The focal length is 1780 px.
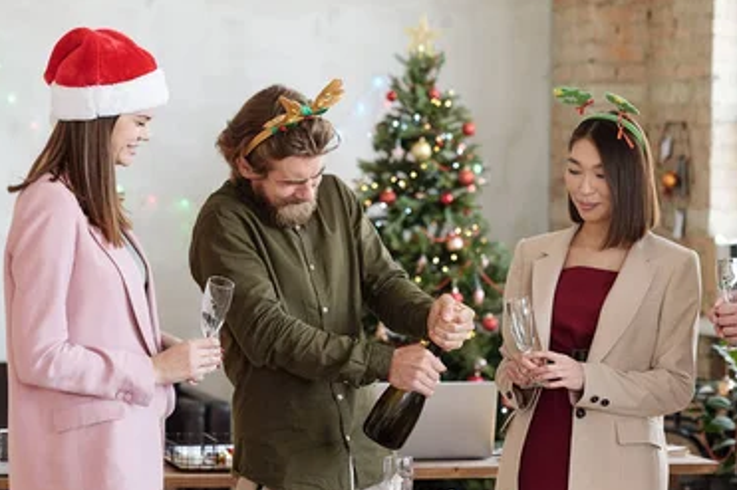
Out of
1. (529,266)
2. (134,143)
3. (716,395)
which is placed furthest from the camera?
(716,395)

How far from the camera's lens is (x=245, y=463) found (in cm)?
386

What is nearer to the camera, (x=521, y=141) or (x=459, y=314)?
(x=459, y=314)

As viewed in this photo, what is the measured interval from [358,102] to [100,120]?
514cm

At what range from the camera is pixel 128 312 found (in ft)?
10.9

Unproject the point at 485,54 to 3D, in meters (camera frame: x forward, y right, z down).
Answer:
(8.64, 0.57, -0.93)

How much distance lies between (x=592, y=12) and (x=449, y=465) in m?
4.21

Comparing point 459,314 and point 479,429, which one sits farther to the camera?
point 479,429

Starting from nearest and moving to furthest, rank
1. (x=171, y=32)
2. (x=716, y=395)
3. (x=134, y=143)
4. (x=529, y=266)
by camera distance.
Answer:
(x=134, y=143) → (x=529, y=266) → (x=716, y=395) → (x=171, y=32)

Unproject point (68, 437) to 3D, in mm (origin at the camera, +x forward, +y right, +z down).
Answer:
(3252, -543, 349)

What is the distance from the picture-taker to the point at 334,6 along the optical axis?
8.40 meters

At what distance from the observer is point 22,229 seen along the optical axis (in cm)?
323

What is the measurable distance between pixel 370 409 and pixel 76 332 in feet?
2.89

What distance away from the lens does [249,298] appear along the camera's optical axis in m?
3.74

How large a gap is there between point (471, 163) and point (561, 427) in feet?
13.0

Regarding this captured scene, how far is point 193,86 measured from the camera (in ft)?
26.9

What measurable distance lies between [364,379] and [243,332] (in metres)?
0.27

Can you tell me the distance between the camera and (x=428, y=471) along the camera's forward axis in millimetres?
4507

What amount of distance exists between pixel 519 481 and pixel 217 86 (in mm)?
4611

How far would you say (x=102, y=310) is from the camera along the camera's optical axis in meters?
3.27

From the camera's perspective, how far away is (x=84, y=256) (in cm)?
326

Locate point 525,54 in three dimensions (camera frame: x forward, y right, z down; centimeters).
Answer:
(867, 77, -93)

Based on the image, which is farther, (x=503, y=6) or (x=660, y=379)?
(x=503, y=6)
